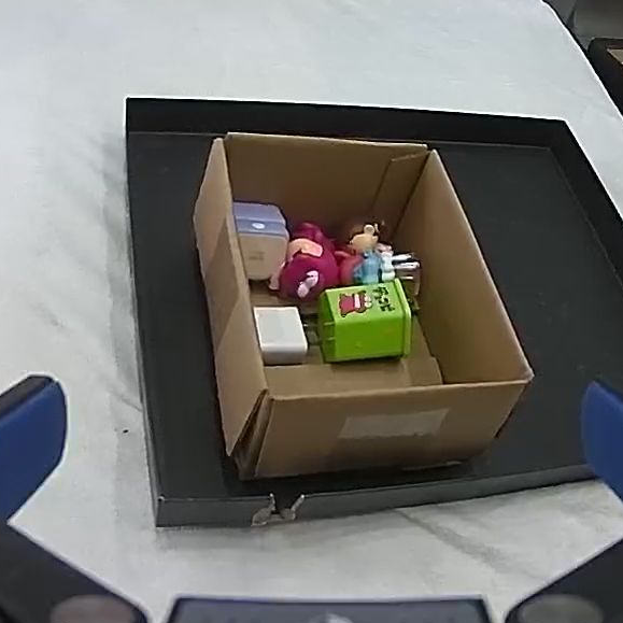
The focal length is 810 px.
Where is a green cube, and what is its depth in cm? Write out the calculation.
Position in the image: (364, 322)
Endpoints: (319, 324), (411, 317)
Apparent size = √((411 - 319)² + (324 - 317)²) = 92 px
Physical size ≈ 5.7 cm
Distance = focal length · physical size / apparent size = 810 · 5.7 / 92 = 50.2 cm
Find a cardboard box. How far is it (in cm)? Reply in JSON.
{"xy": [435, 405], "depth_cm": 41.2}
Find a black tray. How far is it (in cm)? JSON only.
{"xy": [584, 302], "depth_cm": 62.4}
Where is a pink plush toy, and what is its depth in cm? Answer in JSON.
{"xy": [310, 269], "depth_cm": 52.3}
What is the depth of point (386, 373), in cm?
50.7
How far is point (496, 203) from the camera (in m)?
0.685
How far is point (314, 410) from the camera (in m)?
0.391
